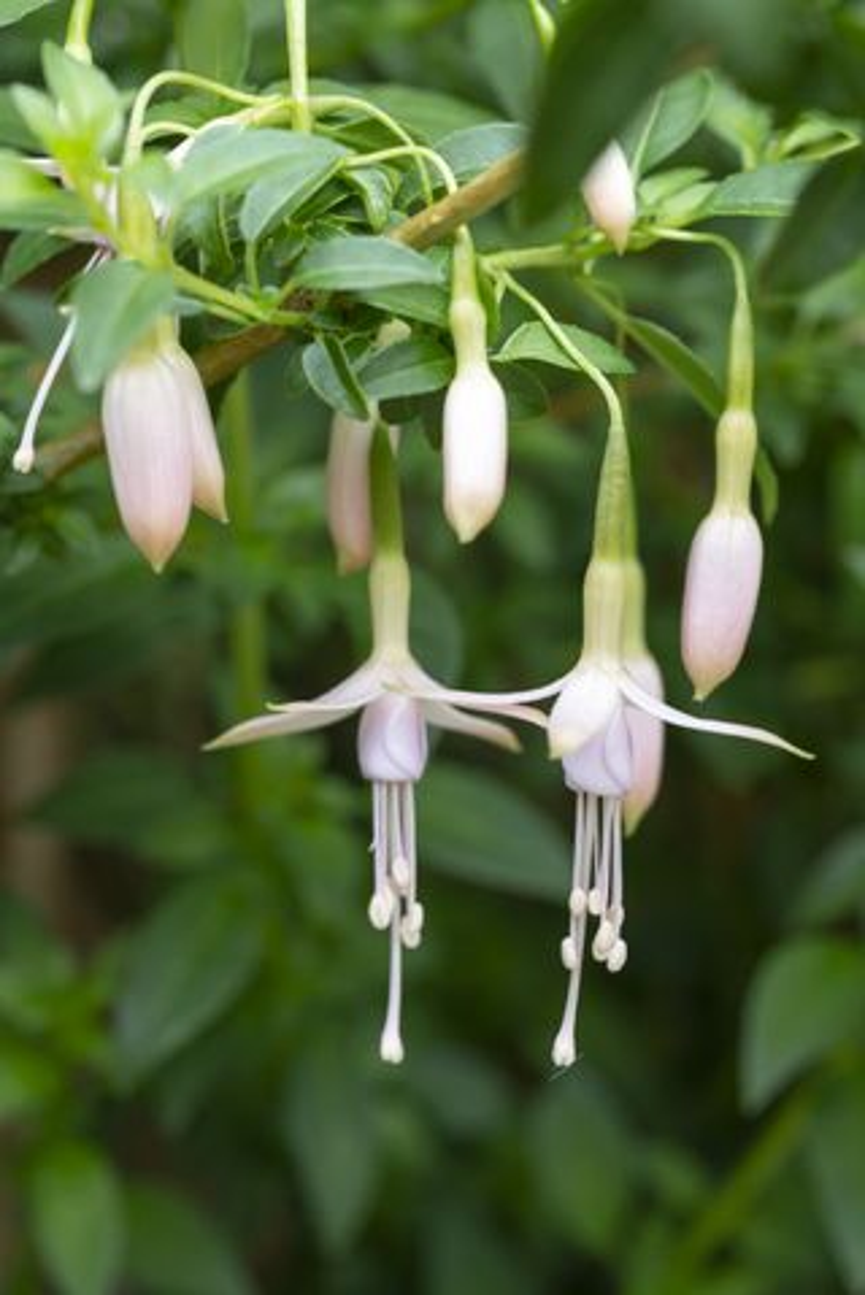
- Is the drooping flower head seen at [390, 736] more than 0.6 inches wide, edge to edge? (Y/N)
- Y.
- What's the actual width across the unopened bud seen at [720, 596]?
- Approx. 0.3 inches.
- I'd like to know the width of the green leaf seen at [333, 1142].
- Approx. 0.5 inches.
